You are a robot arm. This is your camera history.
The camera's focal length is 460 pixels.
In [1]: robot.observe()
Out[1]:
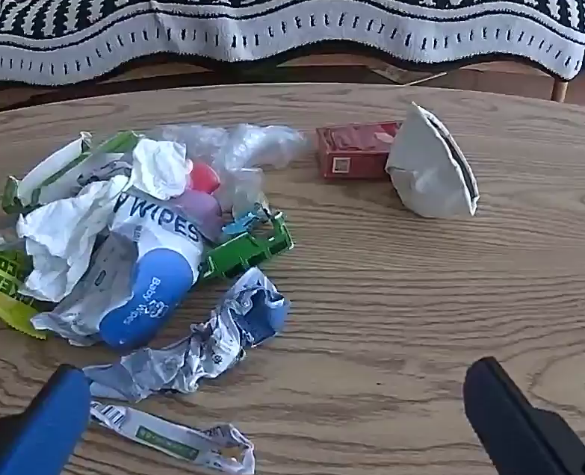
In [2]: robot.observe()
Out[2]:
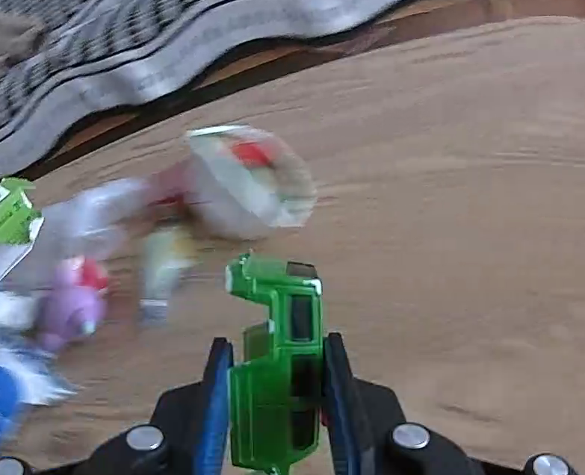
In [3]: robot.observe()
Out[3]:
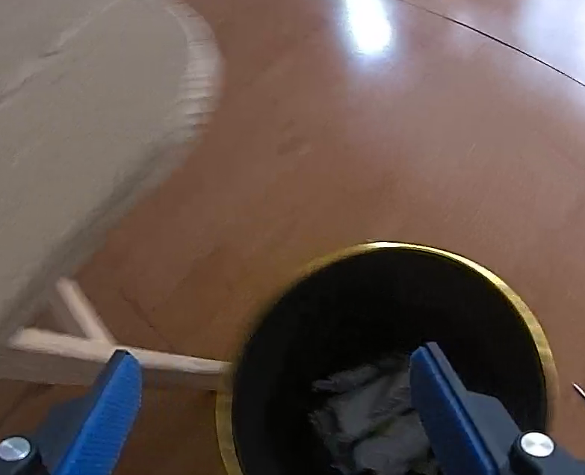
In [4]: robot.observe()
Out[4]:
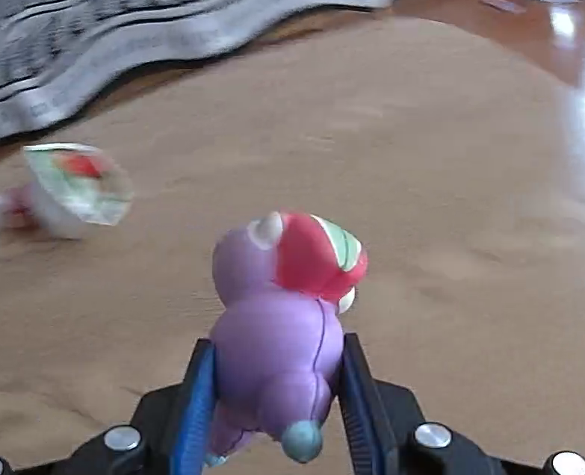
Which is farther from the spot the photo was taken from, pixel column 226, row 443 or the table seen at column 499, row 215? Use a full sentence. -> For pixel column 226, row 443 versus the table seen at column 499, row 215, the deeper object is the table seen at column 499, row 215.
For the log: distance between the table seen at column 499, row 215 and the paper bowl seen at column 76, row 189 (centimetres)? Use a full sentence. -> The table seen at column 499, row 215 and the paper bowl seen at column 76, row 189 are 30.0cm apart.
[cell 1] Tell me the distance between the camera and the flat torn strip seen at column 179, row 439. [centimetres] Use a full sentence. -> Relative to the camera, the flat torn strip seen at column 179, row 439 sits at a depth of 20.9cm.
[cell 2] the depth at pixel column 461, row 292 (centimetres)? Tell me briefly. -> Pixel column 461, row 292 appears at a camera distance of 24.8cm.
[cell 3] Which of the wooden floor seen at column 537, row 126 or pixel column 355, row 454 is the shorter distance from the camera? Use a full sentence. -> Looking at the wooden floor seen at column 537, row 126 and pixel column 355, row 454, the camera sits closer to pixel column 355, row 454.
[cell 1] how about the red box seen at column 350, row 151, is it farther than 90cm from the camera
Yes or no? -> No
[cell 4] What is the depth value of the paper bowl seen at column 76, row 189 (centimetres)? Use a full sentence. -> Seen from the camera, the paper bowl seen at column 76, row 189 lies at a depth of 32.0cm.
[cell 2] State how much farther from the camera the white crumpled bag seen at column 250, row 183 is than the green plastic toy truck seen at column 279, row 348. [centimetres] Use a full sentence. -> The range offset of the white crumpled bag seen at column 250, row 183 beyond the green plastic toy truck seen at column 279, row 348 is 18.4cm.
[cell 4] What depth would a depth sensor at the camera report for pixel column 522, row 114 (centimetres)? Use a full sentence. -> By my estimate, pixel column 522, row 114 is 32.8cm from the camera.
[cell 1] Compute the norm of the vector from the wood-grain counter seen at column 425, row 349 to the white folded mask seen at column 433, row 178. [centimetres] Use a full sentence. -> Going straight from the wood-grain counter seen at column 425, row 349 to the white folded mask seen at column 433, row 178 covers 12.3cm.
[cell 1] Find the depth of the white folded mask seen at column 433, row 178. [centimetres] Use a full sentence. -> The camera is separated from the white folded mask seen at column 433, row 178 by 31.1cm.
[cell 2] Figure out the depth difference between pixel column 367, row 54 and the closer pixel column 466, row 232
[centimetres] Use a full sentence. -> Behind pixel column 466, row 232, at a greater camera distance, sits pixel column 367, row 54, by 19.6cm.
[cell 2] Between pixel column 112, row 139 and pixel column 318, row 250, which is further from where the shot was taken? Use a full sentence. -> Depth comparison of pixel column 318, row 250 and pixel column 112, row 139: the farther is pixel column 112, row 139.
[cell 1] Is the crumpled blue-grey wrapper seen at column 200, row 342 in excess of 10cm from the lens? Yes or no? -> Yes
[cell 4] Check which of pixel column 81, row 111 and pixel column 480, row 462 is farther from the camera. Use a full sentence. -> Of the two, pixel column 81, row 111 and pixel column 480, row 462, the farther is pixel column 81, row 111.
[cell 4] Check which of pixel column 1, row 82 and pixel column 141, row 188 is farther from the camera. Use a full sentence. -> Of pixel column 1, row 82 and pixel column 141, row 188, the camera is farther from pixel column 1, row 82.
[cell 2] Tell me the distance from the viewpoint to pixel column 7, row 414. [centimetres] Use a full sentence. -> By my estimate, pixel column 7, row 414 is 25.0cm from the camera.
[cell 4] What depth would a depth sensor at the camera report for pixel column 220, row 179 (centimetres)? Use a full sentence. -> The z-distance from the camera to pixel column 220, row 179 is 35.5cm.
